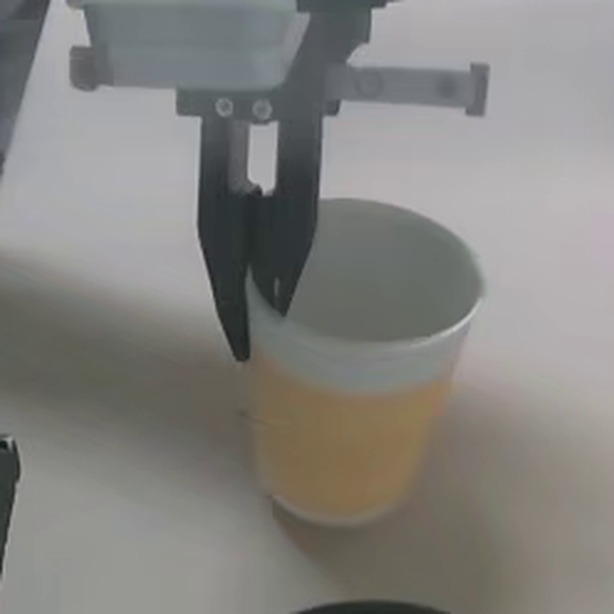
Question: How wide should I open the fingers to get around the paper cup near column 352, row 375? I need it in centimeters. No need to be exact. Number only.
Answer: 6

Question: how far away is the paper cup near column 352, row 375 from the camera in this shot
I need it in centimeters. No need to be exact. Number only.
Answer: 28

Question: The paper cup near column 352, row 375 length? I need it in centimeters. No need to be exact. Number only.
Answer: 11

